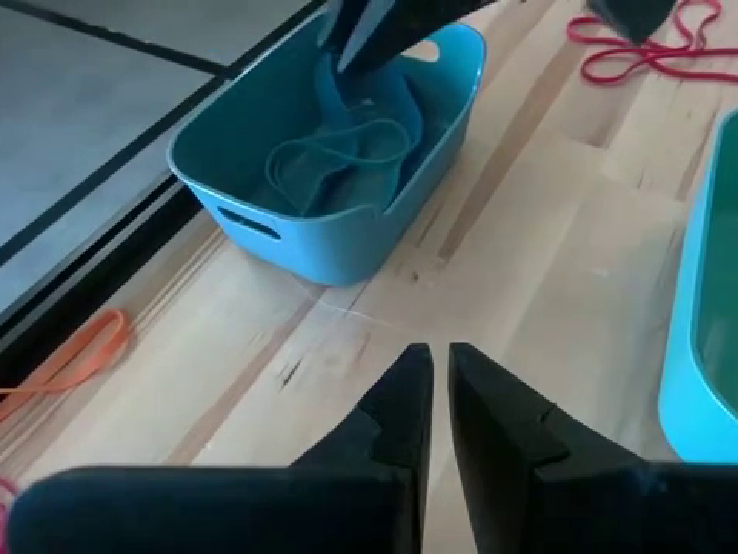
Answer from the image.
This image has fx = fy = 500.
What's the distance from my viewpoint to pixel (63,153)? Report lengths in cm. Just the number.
179.3
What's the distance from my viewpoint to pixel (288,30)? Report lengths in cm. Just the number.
211.7
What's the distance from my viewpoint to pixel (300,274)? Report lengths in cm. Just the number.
23.7
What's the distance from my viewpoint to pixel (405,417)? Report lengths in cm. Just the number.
7.0
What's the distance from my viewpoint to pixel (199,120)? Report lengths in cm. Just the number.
23.6
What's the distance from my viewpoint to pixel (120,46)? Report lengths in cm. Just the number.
219.2
